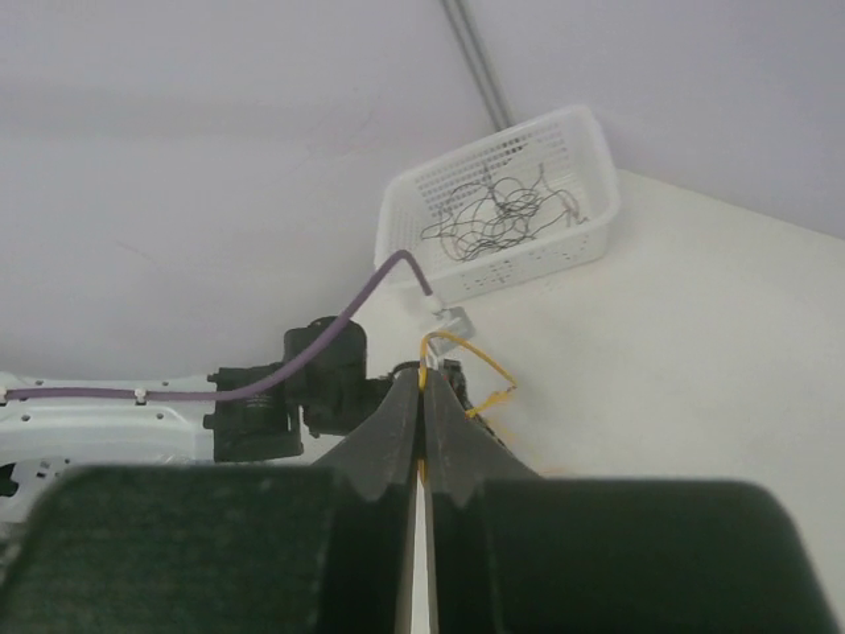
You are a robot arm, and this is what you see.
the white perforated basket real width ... 35.9 centimeters
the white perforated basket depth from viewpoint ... 82.5 centimeters
